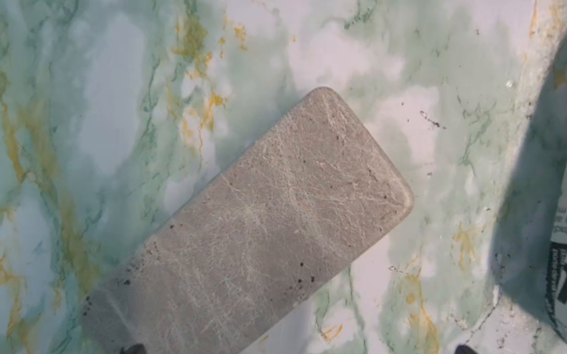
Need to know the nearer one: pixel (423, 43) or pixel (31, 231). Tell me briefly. Pixel (423, 43), it seems.
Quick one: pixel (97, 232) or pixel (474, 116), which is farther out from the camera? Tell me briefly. Pixel (97, 232) is further away.
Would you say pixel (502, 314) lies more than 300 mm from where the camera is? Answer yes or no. No.
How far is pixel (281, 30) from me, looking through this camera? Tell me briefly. It's about 173 mm away.
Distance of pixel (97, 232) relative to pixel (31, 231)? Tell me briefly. roughly 44 mm
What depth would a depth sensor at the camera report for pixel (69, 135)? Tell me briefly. The camera is 192 mm from pixel (69, 135).
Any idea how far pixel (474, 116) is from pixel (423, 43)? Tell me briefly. My estimate is 43 mm.
